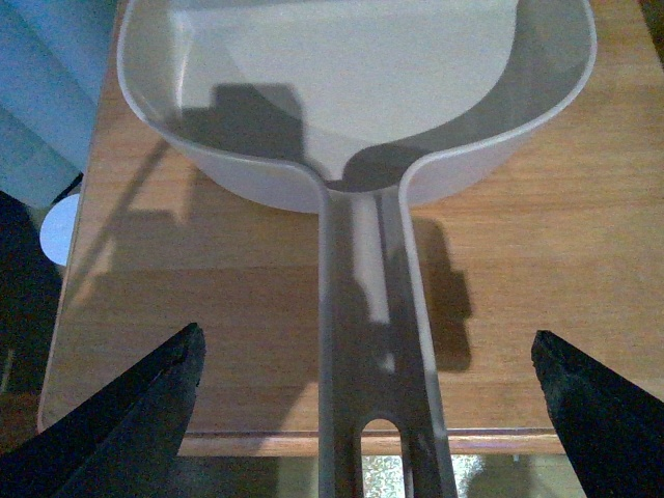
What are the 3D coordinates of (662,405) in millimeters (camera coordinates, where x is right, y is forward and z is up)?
(60, 74, -27)

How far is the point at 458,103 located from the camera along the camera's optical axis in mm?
226

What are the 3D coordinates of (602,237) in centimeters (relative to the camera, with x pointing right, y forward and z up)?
(12.9, 19.5, 0.8)

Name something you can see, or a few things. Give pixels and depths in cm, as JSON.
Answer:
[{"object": "dustpan", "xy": [342, 84], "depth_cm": 23.5}]

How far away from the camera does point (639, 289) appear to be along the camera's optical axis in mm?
187

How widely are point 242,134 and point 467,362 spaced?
0.16 metres

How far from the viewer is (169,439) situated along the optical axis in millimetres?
85

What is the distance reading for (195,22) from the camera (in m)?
0.25

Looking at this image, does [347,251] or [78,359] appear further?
[78,359]

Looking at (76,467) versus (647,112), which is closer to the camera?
(76,467)

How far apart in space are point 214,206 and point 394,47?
14.0cm

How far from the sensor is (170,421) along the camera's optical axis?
0.09 metres

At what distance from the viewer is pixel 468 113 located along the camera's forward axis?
22.3cm

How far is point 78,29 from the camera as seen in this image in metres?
0.36

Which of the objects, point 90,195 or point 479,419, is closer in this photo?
point 479,419

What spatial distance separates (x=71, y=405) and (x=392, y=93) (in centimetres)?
22.5

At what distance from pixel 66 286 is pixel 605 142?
0.28 meters

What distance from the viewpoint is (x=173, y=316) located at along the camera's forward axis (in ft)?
0.65
